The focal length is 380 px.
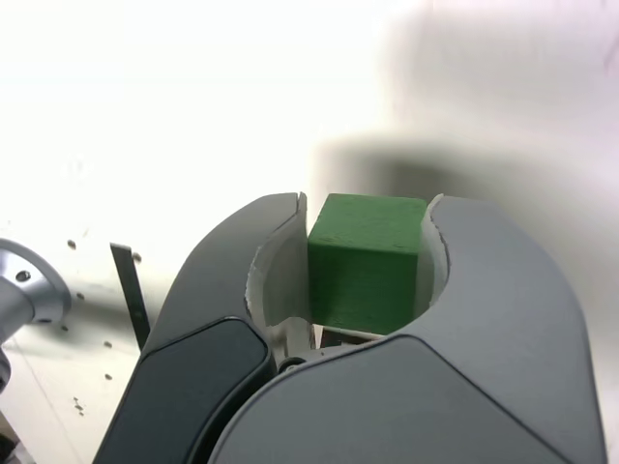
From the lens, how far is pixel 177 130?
9.83 inches

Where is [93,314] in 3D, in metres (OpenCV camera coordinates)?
(-0.219, 0.084, 0.385)

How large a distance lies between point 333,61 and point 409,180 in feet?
0.27

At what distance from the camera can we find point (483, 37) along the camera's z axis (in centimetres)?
18.4

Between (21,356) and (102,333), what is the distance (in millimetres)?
160

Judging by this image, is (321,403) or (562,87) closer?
(321,403)

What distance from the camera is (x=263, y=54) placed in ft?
0.69

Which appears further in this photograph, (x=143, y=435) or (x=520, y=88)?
(x=520, y=88)

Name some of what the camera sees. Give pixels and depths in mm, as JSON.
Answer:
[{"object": "green cube", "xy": [367, 272], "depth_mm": 119}, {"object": "black strip", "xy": [131, 295], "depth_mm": 355}]

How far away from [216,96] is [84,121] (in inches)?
4.12

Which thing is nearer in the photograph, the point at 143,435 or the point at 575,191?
the point at 143,435

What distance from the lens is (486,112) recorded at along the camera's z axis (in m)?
0.20

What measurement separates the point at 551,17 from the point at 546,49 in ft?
0.04

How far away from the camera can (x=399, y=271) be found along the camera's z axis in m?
0.12

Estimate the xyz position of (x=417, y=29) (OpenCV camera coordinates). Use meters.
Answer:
(0.056, -0.102, 0.188)

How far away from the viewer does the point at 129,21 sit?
8.59 inches

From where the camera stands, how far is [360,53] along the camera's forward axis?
0.20 m

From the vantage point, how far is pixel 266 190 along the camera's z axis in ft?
0.85
